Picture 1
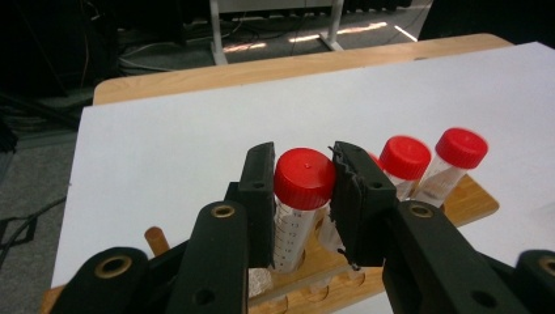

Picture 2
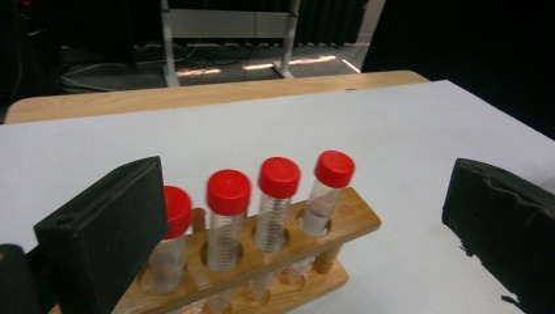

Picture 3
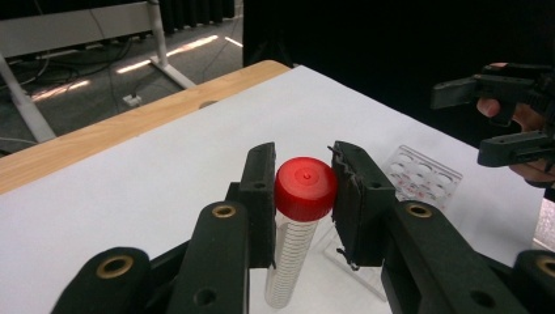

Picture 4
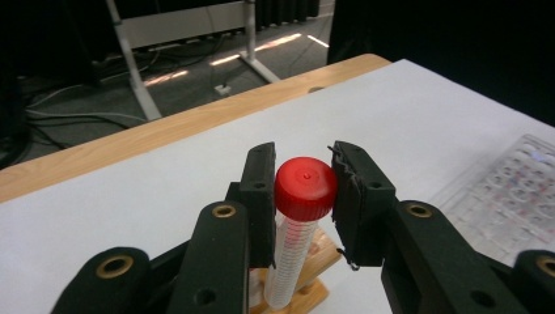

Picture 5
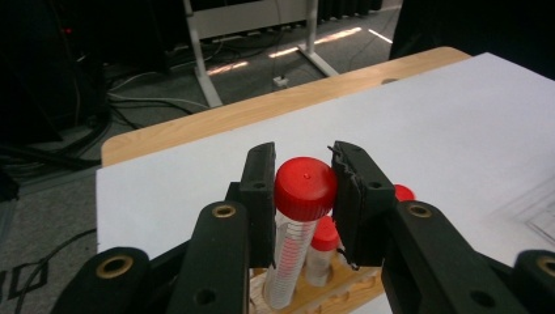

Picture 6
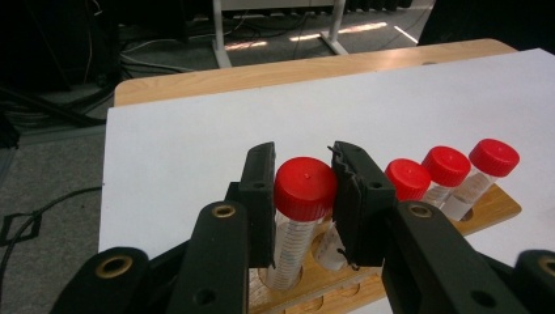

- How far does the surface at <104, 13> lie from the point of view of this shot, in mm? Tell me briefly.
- 1532 mm from the camera.
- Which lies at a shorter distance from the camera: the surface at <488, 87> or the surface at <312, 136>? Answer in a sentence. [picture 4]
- Pretty sure it's the surface at <312, 136>.
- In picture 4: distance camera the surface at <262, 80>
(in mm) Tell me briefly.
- Estimated at 1794 mm.
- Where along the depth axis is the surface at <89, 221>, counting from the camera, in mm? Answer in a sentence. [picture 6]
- It's 937 mm away.
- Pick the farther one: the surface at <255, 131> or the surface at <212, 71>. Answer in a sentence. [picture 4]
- The surface at <212, 71> is the farther one.
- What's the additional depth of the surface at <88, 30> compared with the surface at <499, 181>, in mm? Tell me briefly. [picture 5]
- Approximately 1297 mm.
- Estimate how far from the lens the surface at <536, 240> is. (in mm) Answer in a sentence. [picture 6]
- That's 268 mm.
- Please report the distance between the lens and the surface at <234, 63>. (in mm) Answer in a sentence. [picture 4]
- That's 1942 mm.
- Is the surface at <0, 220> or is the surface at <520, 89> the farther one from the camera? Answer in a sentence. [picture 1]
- It's the surface at <0, 220>.
